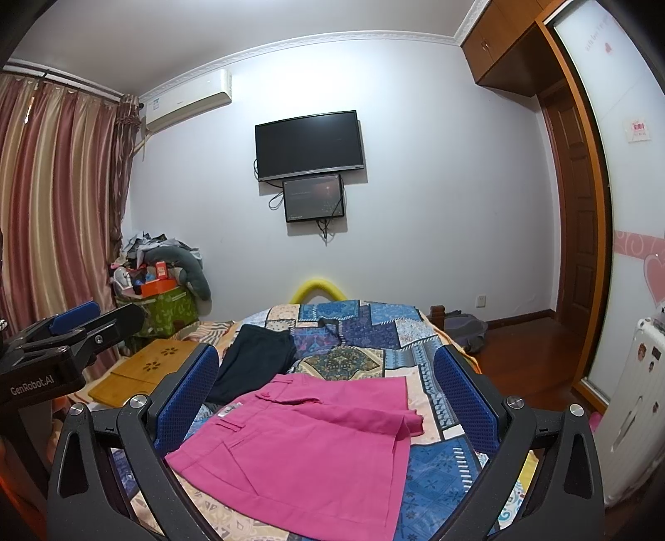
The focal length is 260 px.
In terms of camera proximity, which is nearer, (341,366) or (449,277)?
(341,366)

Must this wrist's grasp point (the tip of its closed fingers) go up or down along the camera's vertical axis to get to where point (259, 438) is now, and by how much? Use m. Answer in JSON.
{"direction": "down", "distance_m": 0.197}

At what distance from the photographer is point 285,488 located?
0.737 ft

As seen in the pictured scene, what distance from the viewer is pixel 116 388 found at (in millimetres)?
614

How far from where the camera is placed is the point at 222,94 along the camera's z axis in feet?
4.959

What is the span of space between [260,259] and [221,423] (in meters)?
1.580

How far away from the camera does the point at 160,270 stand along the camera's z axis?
62.05 inches

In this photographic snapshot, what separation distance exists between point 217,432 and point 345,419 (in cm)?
21.0

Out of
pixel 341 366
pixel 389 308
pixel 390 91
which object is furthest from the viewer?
pixel 390 91

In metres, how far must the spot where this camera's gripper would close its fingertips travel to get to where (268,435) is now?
0.284

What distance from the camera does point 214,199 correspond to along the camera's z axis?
70.70 inches

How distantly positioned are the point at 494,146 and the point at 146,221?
3.009 m

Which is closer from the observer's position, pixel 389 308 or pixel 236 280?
pixel 389 308

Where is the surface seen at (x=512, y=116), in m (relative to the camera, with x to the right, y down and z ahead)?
(1.592, -1.355, 1.424)

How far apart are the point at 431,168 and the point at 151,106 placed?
2.436 meters

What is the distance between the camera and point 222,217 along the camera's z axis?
1.817 m

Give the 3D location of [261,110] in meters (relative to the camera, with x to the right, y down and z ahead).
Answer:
(-0.480, -1.261, 1.623)

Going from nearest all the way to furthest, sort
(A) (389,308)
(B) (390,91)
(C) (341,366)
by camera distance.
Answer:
(C) (341,366), (A) (389,308), (B) (390,91)

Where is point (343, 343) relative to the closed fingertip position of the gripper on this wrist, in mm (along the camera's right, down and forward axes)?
(63, 193, 734)

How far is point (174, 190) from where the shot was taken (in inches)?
71.23

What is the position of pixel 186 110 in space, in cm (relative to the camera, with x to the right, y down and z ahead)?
(-115.1, -138.2, 158.0)

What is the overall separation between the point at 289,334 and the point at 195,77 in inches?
91.17

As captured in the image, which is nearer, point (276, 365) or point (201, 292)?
point (276, 365)

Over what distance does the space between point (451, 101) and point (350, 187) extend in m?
1.123

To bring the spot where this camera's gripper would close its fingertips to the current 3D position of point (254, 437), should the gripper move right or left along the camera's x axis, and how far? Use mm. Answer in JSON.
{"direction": "left", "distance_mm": 104}

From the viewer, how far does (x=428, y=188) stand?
1642 millimetres

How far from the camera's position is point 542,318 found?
174.9 cm
